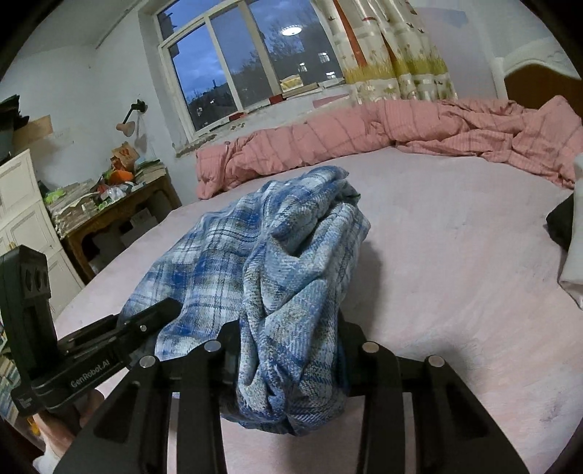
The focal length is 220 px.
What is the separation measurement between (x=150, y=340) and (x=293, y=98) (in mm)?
1295

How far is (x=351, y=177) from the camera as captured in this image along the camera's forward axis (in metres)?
0.576

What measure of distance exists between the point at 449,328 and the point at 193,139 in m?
1.797

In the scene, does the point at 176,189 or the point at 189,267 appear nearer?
the point at 189,267

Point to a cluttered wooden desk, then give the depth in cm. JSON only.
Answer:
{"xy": [116, 208], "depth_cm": 107.9}

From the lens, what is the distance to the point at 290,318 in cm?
8.3

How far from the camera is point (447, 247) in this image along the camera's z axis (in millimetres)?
231

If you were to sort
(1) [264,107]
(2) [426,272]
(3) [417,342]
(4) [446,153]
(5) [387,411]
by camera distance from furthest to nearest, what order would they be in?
(1) [264,107]
(4) [446,153]
(2) [426,272]
(3) [417,342]
(5) [387,411]

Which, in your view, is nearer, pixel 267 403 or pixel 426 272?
pixel 267 403

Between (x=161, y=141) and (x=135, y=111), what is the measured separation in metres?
0.422

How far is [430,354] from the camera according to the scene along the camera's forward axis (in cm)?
13.4

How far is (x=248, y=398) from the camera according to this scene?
0.064 m

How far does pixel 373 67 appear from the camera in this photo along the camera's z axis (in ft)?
2.494

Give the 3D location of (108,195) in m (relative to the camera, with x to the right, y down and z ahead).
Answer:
(-1.216, -0.340, 1.100)

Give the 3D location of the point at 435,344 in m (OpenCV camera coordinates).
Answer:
(0.116, 0.078, 0.139)

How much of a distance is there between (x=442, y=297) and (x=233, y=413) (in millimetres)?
200

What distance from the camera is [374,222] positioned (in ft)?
1.120

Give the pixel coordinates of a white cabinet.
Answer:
(26, 218)

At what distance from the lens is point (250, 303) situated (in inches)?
3.63
